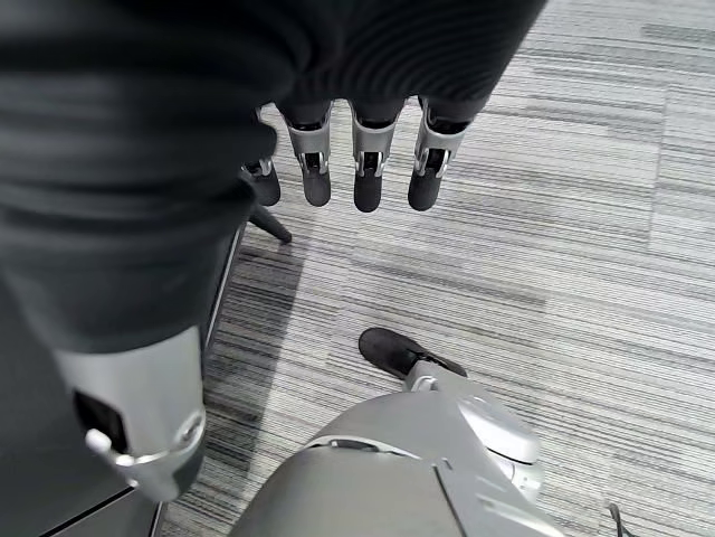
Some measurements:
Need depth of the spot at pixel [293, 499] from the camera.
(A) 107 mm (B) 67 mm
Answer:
A
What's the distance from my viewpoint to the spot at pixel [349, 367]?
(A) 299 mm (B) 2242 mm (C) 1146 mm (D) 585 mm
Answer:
D
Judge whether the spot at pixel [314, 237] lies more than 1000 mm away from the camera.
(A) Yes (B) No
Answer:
B
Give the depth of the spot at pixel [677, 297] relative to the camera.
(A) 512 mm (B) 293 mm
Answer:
A
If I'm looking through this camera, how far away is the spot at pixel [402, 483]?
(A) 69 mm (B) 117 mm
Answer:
B
